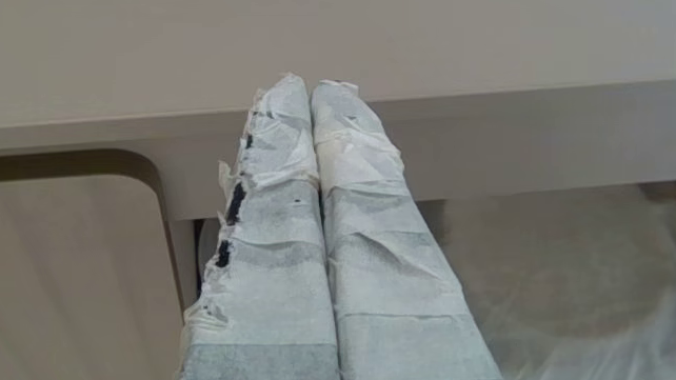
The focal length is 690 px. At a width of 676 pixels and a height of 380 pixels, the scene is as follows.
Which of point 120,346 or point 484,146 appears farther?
point 120,346

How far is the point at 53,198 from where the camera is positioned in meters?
0.300

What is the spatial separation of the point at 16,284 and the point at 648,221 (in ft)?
2.218

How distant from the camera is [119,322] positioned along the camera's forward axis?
0.402 metres

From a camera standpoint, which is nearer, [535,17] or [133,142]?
[133,142]

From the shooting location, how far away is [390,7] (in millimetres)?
333

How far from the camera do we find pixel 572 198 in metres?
0.810

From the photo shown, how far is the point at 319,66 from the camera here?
30.5 cm

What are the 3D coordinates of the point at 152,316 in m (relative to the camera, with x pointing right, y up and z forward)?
(-0.111, -0.075, 0.404)

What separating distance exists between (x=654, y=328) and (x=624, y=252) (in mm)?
85

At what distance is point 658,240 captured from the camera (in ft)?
2.575

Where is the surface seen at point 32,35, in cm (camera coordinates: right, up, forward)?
(-14.4, 7.3, 30.3)

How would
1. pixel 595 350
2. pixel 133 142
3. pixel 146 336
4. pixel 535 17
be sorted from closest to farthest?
pixel 133 142, pixel 535 17, pixel 146 336, pixel 595 350

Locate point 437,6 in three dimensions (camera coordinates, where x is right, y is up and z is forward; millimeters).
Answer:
(48, 90, 336)

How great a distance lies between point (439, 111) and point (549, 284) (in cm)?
49.6

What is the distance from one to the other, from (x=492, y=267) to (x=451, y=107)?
18.83 inches

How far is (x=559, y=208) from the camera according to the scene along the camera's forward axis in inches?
31.49

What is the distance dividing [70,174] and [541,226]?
605mm

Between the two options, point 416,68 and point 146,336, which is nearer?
point 416,68

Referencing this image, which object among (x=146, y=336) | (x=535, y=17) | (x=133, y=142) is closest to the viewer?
(x=133, y=142)

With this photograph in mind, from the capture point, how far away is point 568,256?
0.770 m

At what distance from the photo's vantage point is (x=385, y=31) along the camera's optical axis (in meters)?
0.322

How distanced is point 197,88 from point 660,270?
0.633 m
